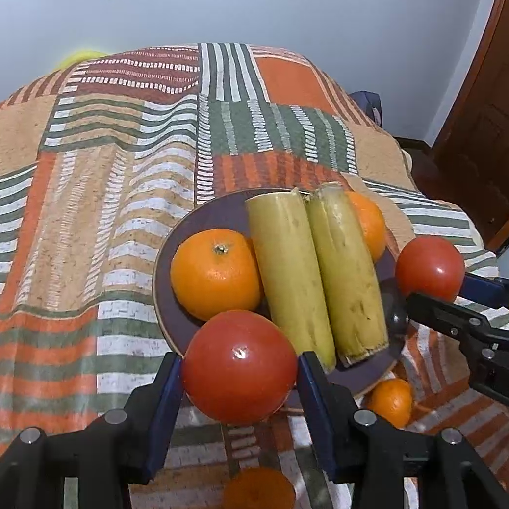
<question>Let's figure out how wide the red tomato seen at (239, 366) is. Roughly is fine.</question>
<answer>4 centimeters.</answer>
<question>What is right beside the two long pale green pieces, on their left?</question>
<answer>An orange citrus fruit</answer>
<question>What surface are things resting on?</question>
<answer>They are on a bed-like surface covered with a striped, multicoloured cloth.</answer>
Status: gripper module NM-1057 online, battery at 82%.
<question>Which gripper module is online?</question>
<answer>NM-1057</answer>
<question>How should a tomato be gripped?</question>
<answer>Gently, so it doesn't get squashed</answer>
